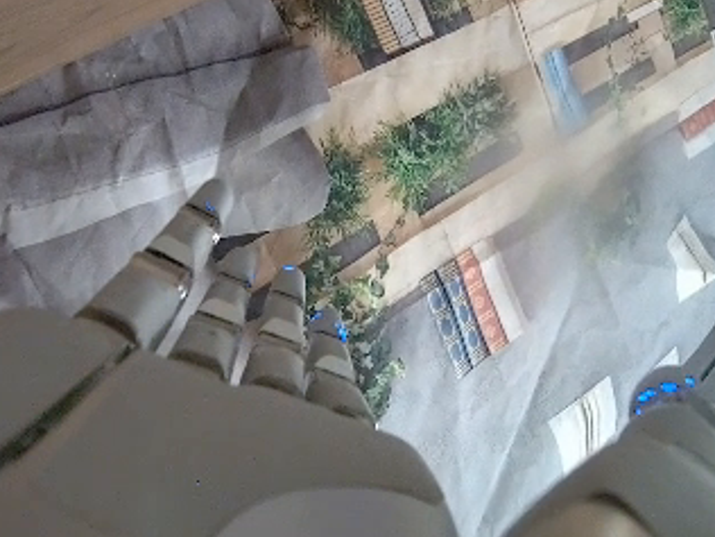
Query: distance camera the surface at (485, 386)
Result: Roughly 72.0 cm.
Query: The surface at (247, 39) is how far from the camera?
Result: Roughly 58.4 cm.
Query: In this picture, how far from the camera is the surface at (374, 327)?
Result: Roughly 63.0 cm.
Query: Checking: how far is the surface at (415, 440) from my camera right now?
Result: Roughly 66.8 cm.
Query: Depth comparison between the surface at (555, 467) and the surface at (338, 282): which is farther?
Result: The surface at (555, 467).
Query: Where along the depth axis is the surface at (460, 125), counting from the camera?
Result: Roughly 70.8 cm.
